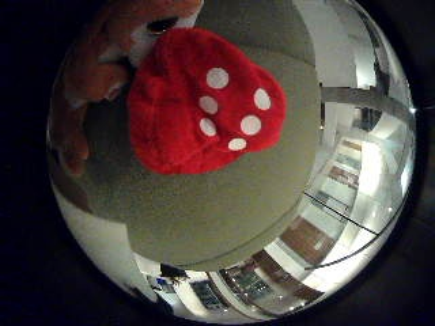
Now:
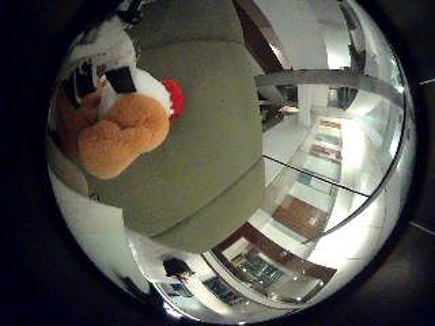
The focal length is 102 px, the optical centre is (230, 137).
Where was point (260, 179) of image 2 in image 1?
[291, 214]
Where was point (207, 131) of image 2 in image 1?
[273, 185]
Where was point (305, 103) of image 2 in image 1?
[330, 122]
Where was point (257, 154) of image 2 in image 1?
[299, 193]
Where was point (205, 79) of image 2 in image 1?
[290, 119]
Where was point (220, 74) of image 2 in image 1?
[302, 110]
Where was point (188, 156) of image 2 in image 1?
[244, 214]
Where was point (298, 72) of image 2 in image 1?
[328, 89]
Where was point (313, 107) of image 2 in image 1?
[338, 127]
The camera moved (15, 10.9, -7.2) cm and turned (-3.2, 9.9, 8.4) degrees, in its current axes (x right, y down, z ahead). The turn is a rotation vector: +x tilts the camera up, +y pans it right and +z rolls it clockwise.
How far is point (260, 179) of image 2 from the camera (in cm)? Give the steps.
Same point in image 1: (291, 214)
Lens distortion: too large to triangulate
Depth ≈ 62.2 cm
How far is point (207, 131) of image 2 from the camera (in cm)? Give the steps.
Same point in image 1: (273, 185)
Lens distortion: too large to triangulate
Depth ≈ 31.3 cm
